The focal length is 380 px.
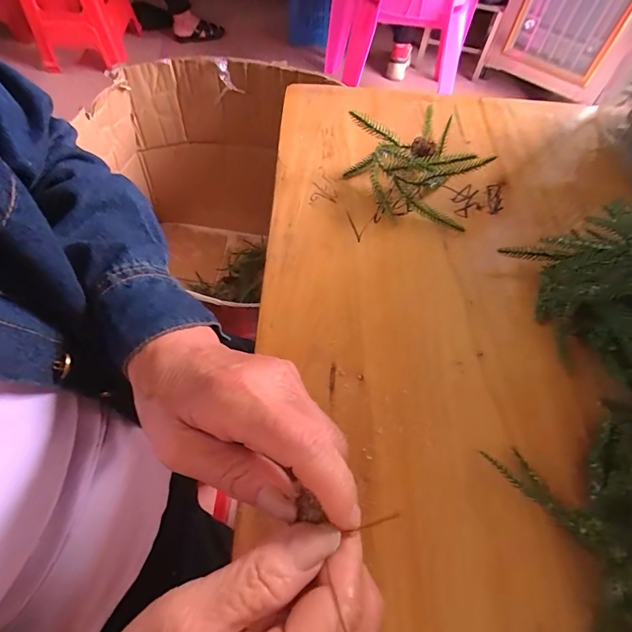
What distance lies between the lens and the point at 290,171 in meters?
0.383

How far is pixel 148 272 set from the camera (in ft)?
0.788

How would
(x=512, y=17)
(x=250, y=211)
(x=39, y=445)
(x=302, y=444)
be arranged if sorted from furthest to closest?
(x=512, y=17) → (x=250, y=211) → (x=39, y=445) → (x=302, y=444)

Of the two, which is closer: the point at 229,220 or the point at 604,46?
the point at 229,220

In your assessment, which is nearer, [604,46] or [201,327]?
[201,327]

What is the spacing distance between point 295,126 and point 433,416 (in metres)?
0.335

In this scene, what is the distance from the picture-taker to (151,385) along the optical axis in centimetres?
18.8

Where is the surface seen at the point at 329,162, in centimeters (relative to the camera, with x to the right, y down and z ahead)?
(1.5, -16.2, 39.8)

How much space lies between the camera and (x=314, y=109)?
1.433 feet

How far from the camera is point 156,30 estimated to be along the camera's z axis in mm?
1771

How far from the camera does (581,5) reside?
4.752 feet

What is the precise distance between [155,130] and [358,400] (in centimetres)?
102.1

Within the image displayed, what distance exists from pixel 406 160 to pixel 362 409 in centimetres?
22.4

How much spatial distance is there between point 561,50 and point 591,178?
4.746 ft

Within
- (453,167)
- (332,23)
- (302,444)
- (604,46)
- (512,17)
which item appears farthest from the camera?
(332,23)

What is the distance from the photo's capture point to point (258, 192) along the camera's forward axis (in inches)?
44.32

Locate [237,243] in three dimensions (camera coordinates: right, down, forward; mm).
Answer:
(-256, -237, 1228)

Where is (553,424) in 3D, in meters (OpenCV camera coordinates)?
(0.170, 0.078, 0.271)

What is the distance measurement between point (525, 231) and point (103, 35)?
6.445 feet

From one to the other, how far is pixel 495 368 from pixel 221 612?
0.793 feet

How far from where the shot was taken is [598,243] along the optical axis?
0.938ft

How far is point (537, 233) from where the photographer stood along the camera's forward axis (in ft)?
1.113
